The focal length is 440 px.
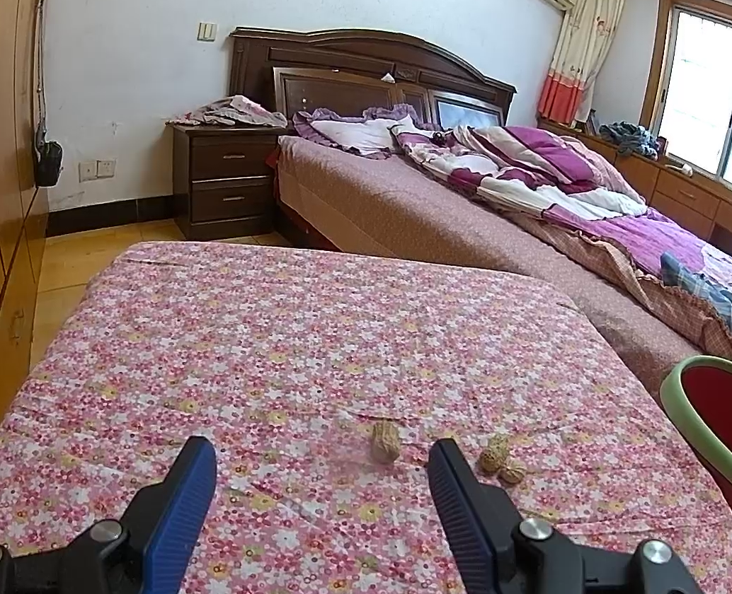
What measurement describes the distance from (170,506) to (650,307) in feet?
3.348

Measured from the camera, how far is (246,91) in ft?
6.361

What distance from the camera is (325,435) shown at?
0.272 metres

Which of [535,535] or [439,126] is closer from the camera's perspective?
[535,535]

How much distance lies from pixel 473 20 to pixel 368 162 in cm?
179.1

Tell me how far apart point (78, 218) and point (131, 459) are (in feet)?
6.610

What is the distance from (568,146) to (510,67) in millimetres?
1612

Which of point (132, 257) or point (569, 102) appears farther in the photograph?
point (569, 102)

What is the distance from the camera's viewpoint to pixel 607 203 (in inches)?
65.98

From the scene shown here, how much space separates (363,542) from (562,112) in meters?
3.791

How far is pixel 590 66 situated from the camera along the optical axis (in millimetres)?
2951

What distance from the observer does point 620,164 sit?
2809 millimetres

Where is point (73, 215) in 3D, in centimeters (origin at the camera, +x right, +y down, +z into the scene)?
(-138.1, -42.5, 172.2)

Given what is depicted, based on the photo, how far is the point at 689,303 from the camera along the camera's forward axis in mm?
751

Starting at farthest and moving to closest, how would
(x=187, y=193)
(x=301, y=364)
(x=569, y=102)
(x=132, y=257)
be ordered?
(x=569, y=102) → (x=187, y=193) → (x=132, y=257) → (x=301, y=364)

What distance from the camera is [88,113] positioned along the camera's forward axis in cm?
156.0

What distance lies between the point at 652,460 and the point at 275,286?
39.4cm

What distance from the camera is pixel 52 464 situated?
19.7 cm

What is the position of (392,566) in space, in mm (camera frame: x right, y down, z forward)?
(17, 140, 196)

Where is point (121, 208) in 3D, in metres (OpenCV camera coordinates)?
(-1.179, -0.458, 1.858)

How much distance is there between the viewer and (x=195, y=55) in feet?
5.676

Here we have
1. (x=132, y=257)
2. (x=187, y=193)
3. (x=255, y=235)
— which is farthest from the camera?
(x=255, y=235)

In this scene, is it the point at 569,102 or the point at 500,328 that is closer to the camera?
the point at 500,328
